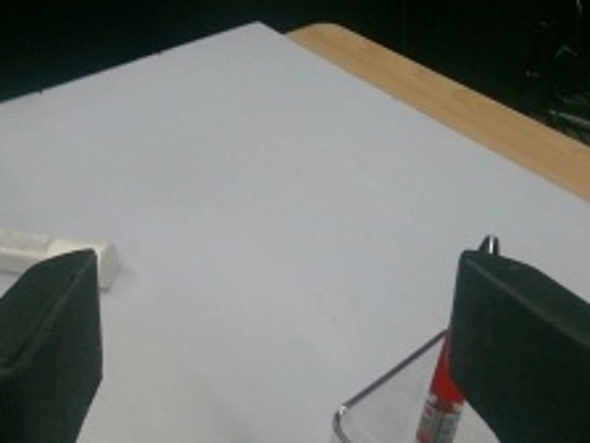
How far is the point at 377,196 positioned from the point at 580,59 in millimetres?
1865

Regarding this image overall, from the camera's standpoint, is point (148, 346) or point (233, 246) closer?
point (148, 346)

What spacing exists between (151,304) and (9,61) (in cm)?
76.4

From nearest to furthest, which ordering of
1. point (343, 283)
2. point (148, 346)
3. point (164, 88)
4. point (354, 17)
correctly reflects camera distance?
point (148, 346) < point (343, 283) < point (164, 88) < point (354, 17)

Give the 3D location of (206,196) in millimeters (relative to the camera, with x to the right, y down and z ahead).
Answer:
(-64, -18, 405)

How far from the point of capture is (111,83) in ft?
1.708

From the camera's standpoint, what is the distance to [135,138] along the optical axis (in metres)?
0.455

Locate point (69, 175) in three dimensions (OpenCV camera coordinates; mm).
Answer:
(-169, -35, 413)

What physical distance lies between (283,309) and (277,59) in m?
0.320

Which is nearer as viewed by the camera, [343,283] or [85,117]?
[343,283]

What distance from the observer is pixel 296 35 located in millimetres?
668

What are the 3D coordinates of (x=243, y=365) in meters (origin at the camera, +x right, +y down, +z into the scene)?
(-0.028, 0.076, 0.300)

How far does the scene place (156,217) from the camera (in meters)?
0.385

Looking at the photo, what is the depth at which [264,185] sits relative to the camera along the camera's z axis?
0.419 m

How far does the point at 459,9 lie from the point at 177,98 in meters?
1.292

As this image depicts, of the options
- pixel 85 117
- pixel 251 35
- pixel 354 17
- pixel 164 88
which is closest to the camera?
pixel 85 117

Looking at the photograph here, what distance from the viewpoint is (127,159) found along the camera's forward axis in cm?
43.3

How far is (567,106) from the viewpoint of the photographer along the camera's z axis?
1967 mm

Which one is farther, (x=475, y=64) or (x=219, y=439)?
(x=475, y=64)

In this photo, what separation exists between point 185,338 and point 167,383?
0.098ft

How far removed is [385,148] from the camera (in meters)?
0.466

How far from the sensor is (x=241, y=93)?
52.0 centimetres

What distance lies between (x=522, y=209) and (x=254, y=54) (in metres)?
0.298
